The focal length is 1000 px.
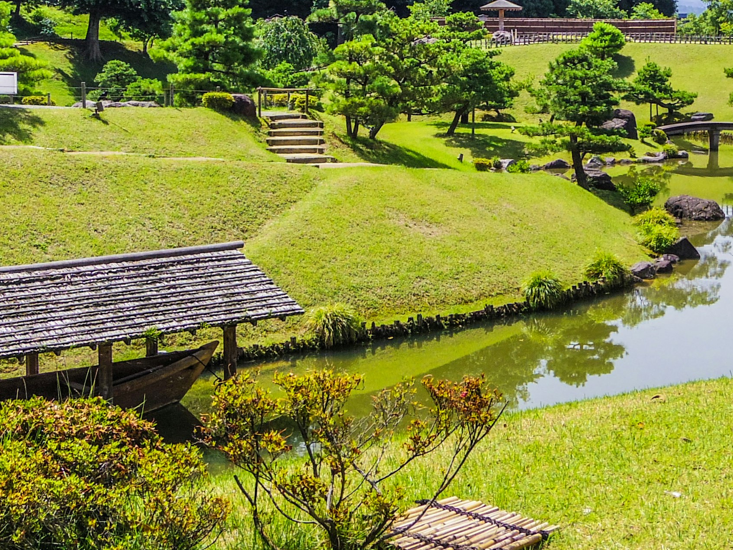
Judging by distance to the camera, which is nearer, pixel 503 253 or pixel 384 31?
pixel 503 253

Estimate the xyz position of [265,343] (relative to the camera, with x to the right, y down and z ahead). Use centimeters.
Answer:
(-176, 116, 1802)

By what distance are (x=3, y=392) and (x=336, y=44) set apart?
37315 mm

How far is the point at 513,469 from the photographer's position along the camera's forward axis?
37.4 feet

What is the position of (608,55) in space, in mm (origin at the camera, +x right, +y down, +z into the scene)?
(12274, -11087, 49078)

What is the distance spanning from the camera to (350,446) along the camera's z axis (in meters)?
8.97

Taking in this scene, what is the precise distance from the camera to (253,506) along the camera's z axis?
842 cm

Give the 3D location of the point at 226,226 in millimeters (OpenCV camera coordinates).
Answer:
(-3046, -1104, 21993)

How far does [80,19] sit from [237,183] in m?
27.5

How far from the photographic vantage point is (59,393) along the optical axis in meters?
14.4

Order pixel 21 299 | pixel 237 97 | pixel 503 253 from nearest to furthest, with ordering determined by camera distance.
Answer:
pixel 21 299, pixel 503 253, pixel 237 97

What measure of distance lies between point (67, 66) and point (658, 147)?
26.4m

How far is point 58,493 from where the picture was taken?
25.4 ft

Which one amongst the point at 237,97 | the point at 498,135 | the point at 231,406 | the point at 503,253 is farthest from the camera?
the point at 498,135

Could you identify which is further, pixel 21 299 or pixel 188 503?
pixel 21 299

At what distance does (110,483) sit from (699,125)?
4332cm

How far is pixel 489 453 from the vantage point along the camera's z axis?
40.2 ft

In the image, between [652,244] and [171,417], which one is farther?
[652,244]

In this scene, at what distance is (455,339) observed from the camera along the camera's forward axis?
19.6m

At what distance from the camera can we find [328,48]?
4593cm

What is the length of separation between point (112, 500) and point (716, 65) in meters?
55.6

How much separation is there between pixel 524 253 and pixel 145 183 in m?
8.79

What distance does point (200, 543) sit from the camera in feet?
28.7
